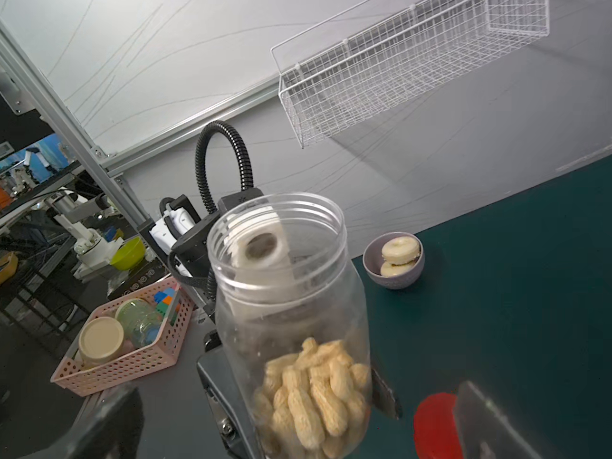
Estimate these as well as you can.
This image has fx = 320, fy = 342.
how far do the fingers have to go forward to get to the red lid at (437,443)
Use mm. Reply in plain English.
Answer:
The forward offset of the red lid at (437,443) from the gripper's fingertips along the tool axis is 125 millimetres.
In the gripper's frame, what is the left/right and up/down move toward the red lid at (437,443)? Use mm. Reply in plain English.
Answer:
The alignment correction needed for the red lid at (437,443) in the end effector's frame is 135 millimetres to the right and 229 millimetres down.
